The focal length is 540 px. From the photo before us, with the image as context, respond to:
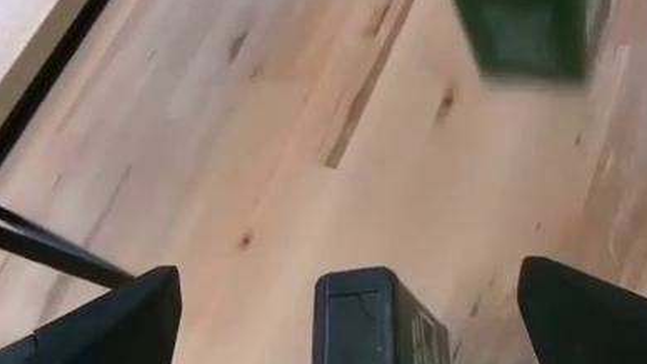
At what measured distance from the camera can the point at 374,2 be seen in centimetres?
38.3

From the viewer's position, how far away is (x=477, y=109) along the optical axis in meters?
0.305

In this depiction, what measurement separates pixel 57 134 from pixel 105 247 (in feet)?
0.534

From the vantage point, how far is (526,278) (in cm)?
10.8

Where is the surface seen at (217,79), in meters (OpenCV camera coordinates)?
(-0.083, -0.080, 0.419)

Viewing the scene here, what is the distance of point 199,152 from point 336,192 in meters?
0.122

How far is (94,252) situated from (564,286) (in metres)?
0.361

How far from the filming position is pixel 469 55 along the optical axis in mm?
325

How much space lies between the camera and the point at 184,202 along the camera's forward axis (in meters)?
0.370

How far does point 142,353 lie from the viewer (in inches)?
3.64

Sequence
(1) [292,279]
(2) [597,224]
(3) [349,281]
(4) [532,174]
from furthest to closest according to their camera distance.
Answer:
(1) [292,279]
(4) [532,174]
(2) [597,224]
(3) [349,281]

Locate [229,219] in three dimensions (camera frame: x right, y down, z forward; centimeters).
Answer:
(-6.1, 2.4, 34.5)

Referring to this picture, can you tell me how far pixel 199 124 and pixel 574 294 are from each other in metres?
0.346

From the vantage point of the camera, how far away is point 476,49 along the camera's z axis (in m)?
0.206

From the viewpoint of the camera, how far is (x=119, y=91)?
1.551 ft

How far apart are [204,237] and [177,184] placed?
56mm

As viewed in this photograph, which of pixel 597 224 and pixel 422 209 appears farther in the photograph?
pixel 422 209

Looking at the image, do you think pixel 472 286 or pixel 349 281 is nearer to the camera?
pixel 349 281

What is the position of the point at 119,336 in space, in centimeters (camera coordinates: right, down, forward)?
(-3.2, 2.4, 8.3)

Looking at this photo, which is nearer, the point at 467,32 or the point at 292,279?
the point at 467,32

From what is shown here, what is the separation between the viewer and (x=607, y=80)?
11.03 inches

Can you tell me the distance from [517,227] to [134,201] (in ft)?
0.879

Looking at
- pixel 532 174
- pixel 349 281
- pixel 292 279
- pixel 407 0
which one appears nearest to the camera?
pixel 349 281
